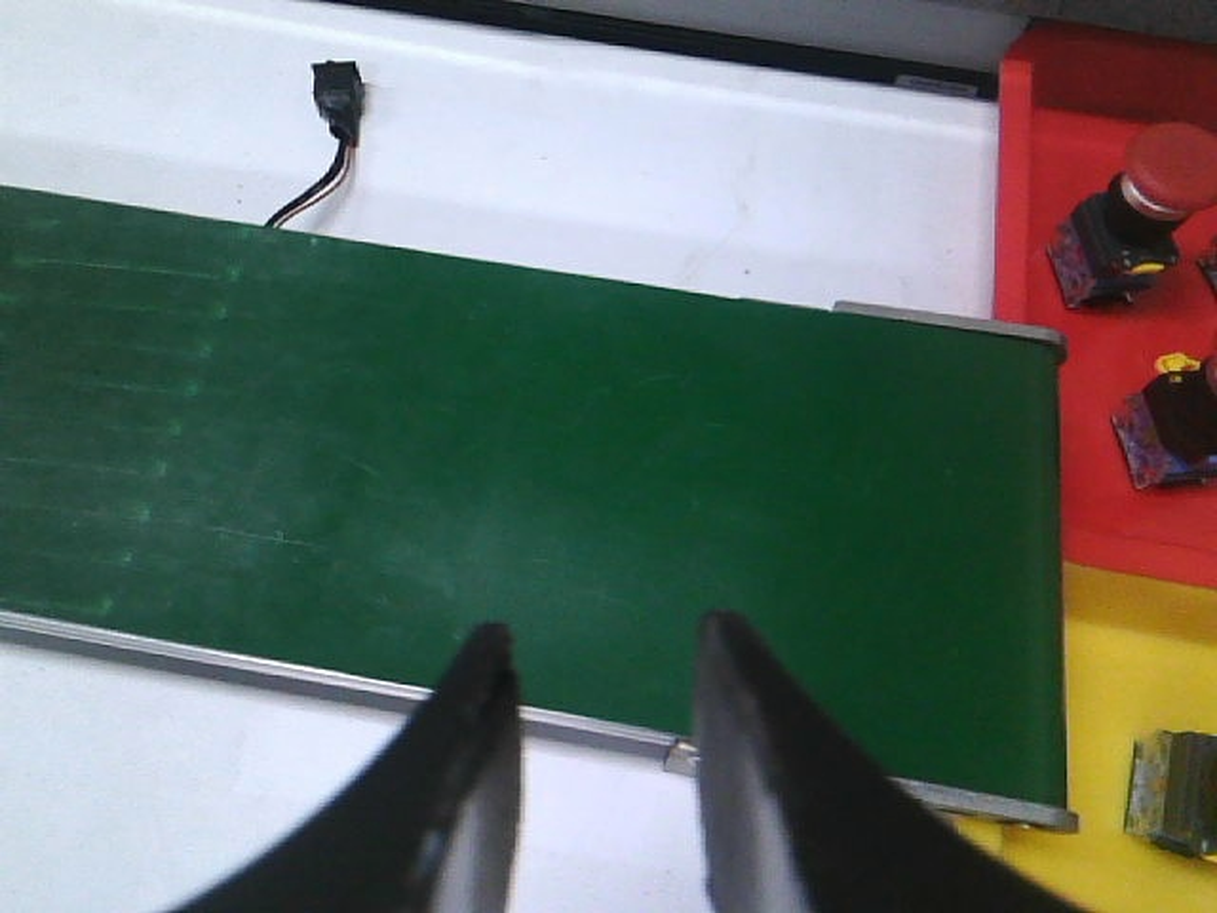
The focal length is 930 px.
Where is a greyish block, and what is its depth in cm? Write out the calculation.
Position in the image: (1178, 796)
Endpoints: (1170, 731), (1170, 851)
Size in the image = 851 − 731 = 120 px
True size ≈ 3.6 cm
Depth = focal length × true size ÷ size in the image = 930 × 3.6 ÷ 120 = 27.9 cm
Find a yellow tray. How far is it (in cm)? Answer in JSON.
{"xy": [1122, 706], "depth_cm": 33.3}
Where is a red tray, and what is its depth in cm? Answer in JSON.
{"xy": [1037, 307], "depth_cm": 39.7}
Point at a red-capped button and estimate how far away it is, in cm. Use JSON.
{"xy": [1139, 200], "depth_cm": 34.1}
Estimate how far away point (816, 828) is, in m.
0.070
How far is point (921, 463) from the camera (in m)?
0.299
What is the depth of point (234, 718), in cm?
33.4
